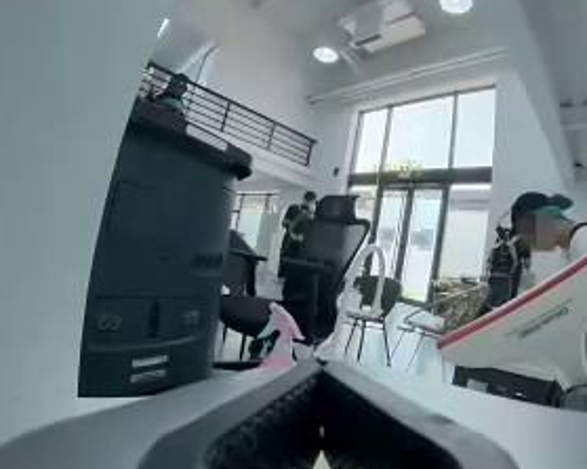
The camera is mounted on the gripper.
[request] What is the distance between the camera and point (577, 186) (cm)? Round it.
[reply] 336 centimetres
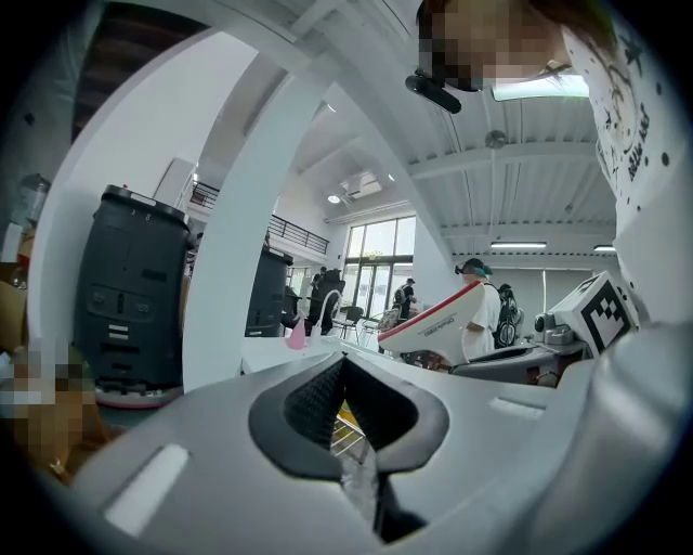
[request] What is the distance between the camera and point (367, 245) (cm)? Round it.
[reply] 677 centimetres
